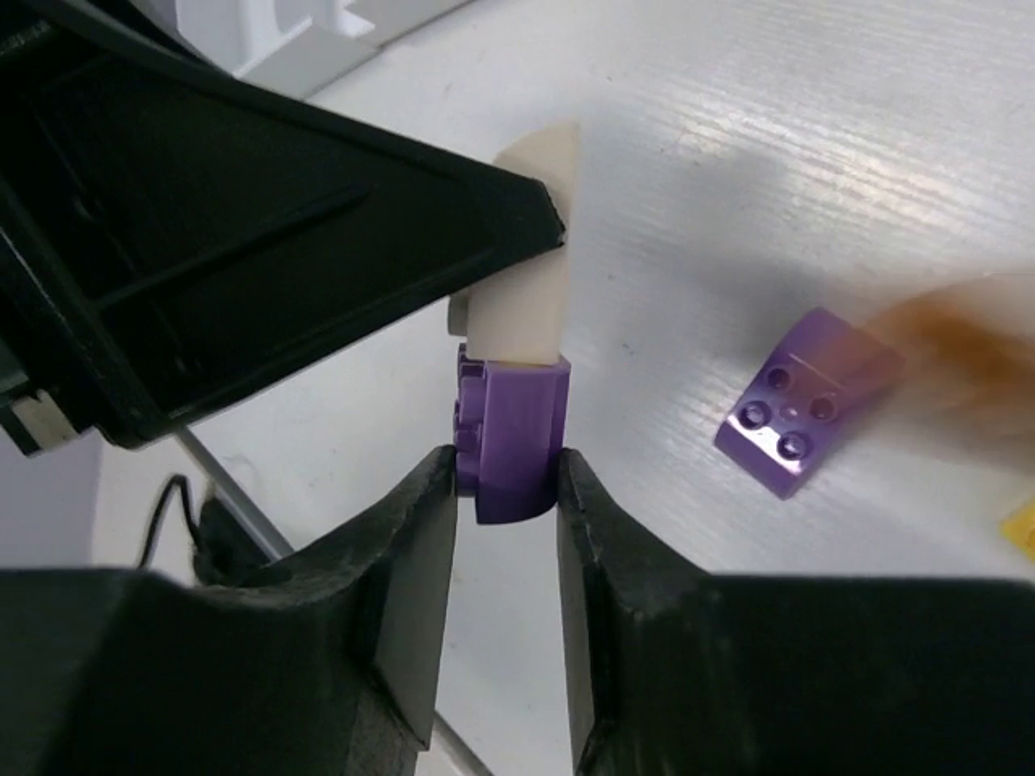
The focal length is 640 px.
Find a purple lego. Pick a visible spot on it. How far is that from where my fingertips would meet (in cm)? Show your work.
Where the fingertips would meet: at (507, 463), depth ~ 14.9 cm
Purple lego: at (793, 413), depth ~ 20.5 cm
Forward = object depth - fingertip depth = 20.5 - 14.9 = 5.6 cm
Right of the fingertips ~ 9.0 cm
Down from the fingertips ~ -0.9 cm
Total distance = sqrt(forward**2 + right**2 + down**2) = sqrt(5.6**2 + 9.0**2 + (-0.9)**2) = 10.6 cm
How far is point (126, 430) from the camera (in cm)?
10.4
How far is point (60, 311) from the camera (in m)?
0.098
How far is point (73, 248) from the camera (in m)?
0.101
